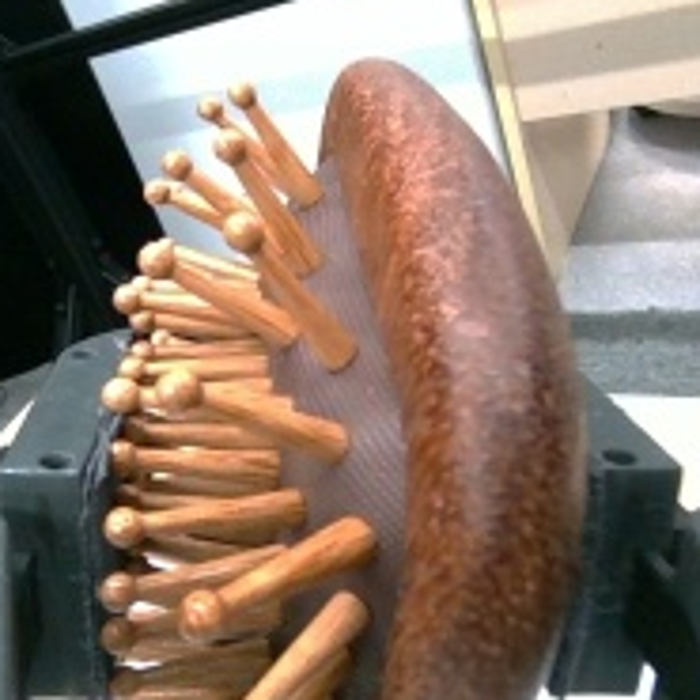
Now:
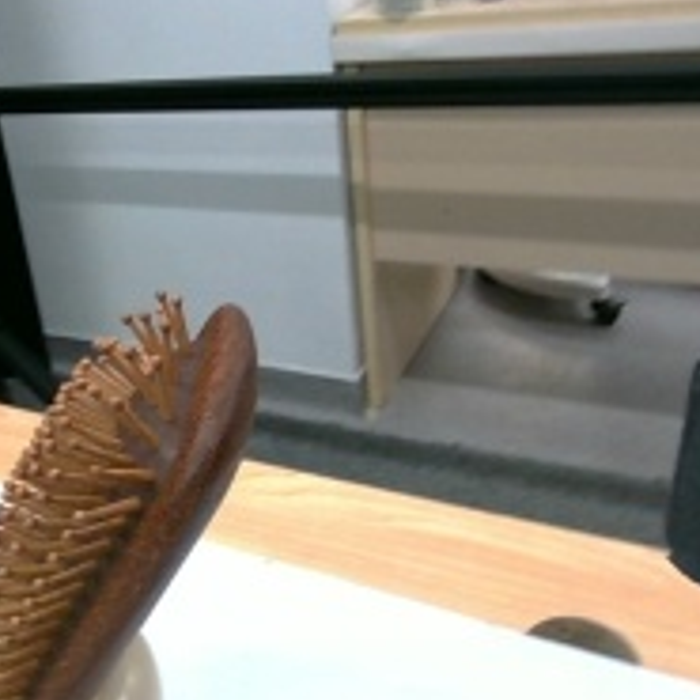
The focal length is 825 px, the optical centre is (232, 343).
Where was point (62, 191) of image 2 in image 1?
[169, 124]
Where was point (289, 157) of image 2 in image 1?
[406, 28]
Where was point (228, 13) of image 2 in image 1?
out of view
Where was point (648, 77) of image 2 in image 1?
out of view
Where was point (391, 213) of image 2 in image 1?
[533, 64]
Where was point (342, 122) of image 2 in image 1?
out of view
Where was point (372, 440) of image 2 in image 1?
hidden
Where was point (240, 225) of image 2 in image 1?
hidden
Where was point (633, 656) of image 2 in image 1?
out of view
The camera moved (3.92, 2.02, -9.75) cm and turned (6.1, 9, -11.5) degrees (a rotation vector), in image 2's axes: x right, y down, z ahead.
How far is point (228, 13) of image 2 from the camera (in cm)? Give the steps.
In image 1: out of view, so can't triangulate
Depth ≈ 134.8 cm
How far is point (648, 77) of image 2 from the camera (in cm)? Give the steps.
In image 1: out of view, so can't triangulate
Depth ≈ 86.2 cm
